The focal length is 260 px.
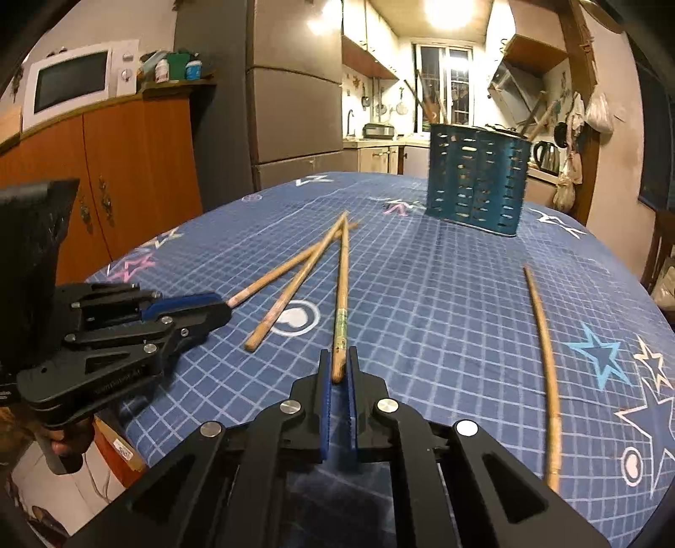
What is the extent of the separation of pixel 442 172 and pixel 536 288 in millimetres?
212

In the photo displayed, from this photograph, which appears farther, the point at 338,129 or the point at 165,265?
the point at 338,129

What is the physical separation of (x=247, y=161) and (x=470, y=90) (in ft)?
10.592

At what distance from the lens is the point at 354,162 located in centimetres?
156.1

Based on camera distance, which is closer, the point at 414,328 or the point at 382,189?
the point at 414,328

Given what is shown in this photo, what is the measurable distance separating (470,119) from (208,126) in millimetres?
3172

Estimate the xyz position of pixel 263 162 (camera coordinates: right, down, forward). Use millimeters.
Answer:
(-244, -416, 773)

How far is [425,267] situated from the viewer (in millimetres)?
231

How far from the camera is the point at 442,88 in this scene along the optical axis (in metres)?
2.410

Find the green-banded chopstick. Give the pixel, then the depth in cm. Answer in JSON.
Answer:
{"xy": [343, 287], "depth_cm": 19.3}

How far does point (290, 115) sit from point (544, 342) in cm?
97.9

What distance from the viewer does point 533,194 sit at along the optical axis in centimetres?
112.8

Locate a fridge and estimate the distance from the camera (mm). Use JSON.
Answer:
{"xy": [295, 89], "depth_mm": 751}

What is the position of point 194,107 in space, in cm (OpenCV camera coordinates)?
(-59.5, -75.6, 77.4)

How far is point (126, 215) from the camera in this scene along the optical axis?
0.597 m

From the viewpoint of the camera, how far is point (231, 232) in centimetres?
32.6

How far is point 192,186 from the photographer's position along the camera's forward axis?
80.4 centimetres

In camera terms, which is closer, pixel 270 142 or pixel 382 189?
pixel 382 189

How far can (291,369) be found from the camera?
0.137 meters
